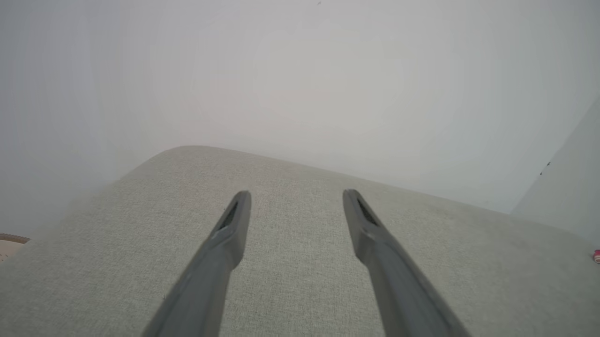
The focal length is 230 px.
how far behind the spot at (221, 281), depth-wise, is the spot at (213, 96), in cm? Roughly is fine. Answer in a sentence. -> The spot at (213, 96) is farther by 53 cm.
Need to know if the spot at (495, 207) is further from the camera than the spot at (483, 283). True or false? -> true
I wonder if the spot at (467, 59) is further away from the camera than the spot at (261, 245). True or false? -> true
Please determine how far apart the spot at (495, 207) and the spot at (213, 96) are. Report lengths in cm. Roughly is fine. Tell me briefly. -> Looks like 94 cm.
